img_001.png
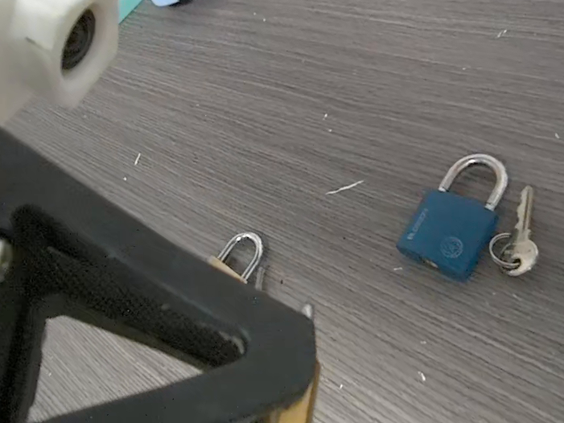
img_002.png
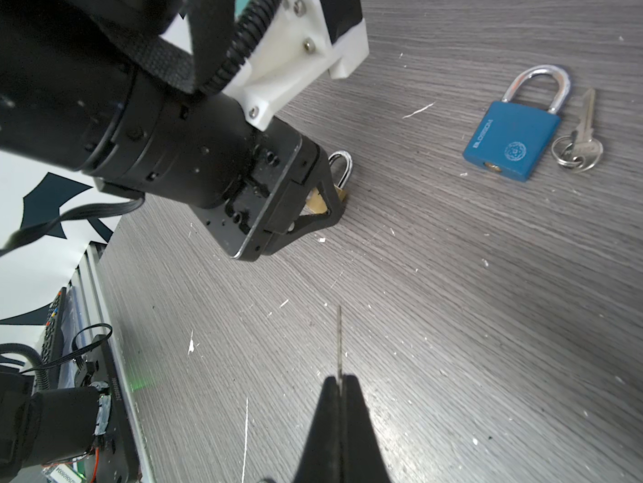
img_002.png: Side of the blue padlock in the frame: right.
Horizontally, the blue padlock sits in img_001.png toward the right.
